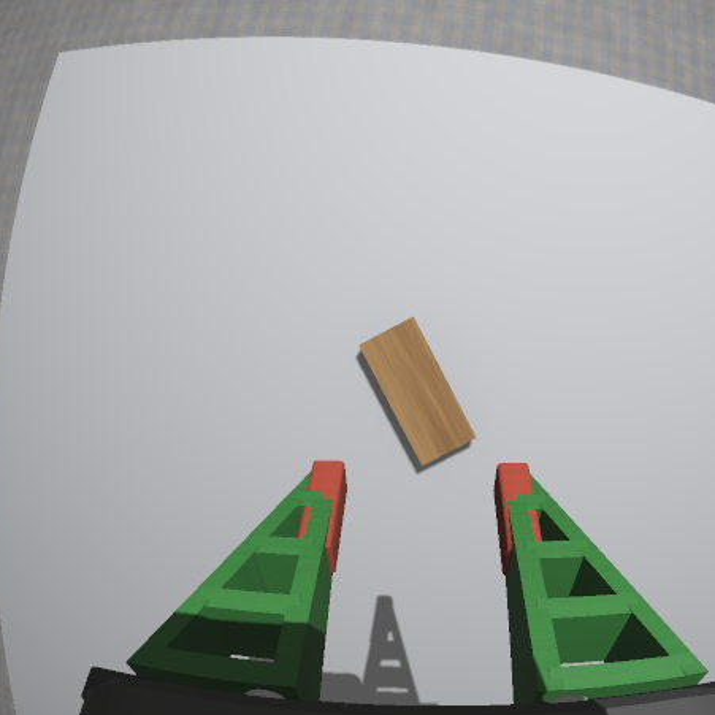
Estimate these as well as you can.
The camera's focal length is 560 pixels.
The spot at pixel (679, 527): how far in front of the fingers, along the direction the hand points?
Approx. 123 millimetres.
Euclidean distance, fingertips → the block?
Approx. 181 millimetres.
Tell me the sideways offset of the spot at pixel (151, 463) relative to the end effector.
Left: 161 millimetres.
